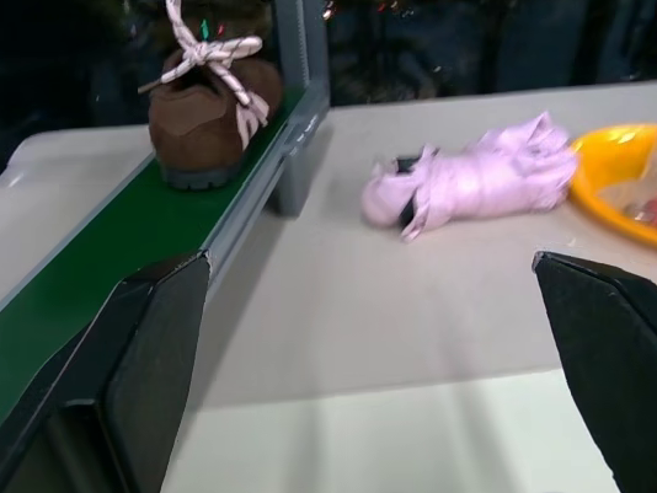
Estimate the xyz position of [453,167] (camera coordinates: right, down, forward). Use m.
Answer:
(0.092, -0.058, 0.358)

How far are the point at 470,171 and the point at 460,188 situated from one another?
1.6 centimetres

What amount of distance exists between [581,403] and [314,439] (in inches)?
6.99

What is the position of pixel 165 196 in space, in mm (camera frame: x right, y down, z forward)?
(-101, -32, 304)

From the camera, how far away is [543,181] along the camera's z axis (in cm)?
35.5

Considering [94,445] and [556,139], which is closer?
[94,445]

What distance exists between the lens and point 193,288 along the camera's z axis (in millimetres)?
94

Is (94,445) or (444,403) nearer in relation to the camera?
(94,445)

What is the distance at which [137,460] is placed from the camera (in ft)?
0.217

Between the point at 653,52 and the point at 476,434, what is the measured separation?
978 millimetres

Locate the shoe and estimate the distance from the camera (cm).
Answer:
[212, 114], 29.4 cm

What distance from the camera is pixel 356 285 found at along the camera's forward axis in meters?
0.326

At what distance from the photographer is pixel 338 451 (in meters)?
0.235

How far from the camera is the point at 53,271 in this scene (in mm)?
252

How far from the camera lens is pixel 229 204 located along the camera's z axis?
28.9 cm

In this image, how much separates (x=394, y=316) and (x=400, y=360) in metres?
0.034

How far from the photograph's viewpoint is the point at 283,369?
275 mm

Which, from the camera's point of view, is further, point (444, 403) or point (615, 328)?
point (444, 403)
